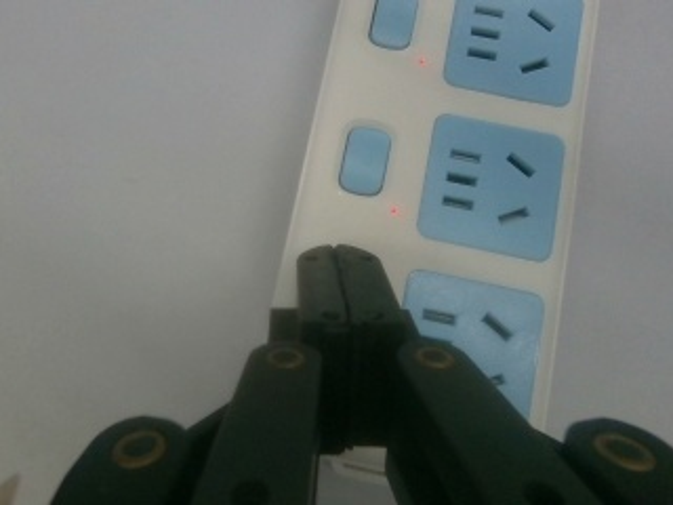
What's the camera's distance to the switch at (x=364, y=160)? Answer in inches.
Approx. 4.8in
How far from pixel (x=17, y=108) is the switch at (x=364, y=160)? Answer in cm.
Approx. 12.1cm
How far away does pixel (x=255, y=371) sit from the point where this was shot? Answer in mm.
Approx. 68mm
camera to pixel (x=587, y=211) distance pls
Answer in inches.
Approx. 6.2in
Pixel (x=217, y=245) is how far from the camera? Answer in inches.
Approx. 5.7in
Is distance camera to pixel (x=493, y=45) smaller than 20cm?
Yes
